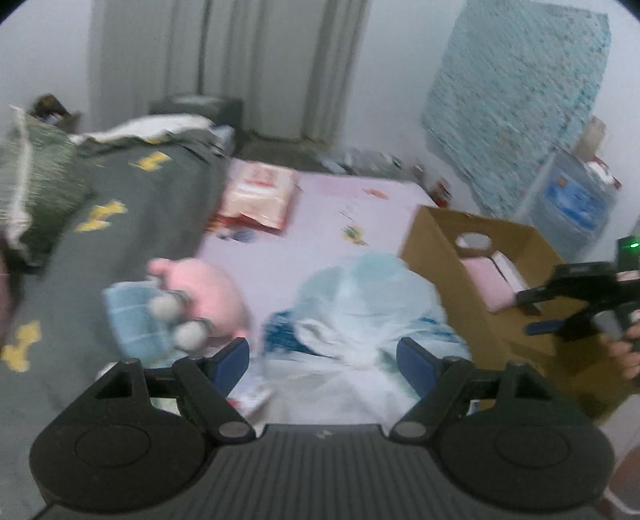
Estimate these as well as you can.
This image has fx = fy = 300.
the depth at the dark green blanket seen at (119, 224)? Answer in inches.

11.9 in

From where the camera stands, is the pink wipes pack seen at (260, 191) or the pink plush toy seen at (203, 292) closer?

The pink plush toy

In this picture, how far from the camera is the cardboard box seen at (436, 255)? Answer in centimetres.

37.9 cm

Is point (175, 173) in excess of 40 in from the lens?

No

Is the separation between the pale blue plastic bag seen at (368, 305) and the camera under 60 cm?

Yes

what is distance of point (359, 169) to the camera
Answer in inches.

74.5 in

